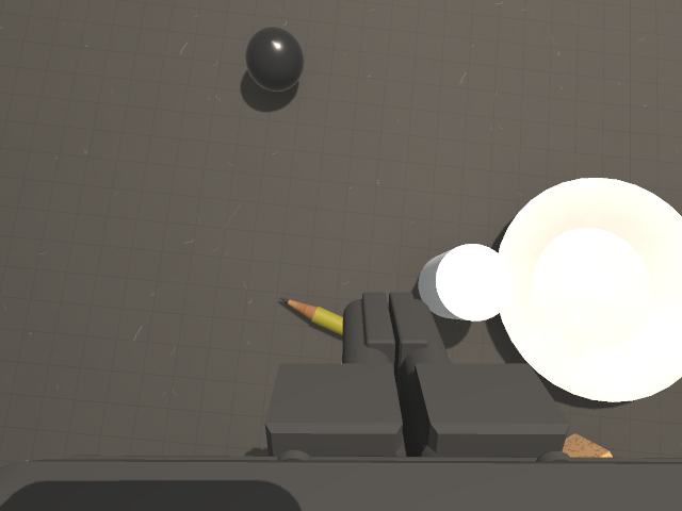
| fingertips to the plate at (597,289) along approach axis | 6.8 inches |
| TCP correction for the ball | left by 2.4 inches; up by 3.2 inches |
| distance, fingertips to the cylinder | 6.1 inches |
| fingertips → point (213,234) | 8.6 inches |
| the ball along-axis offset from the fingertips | 8.3 inches |
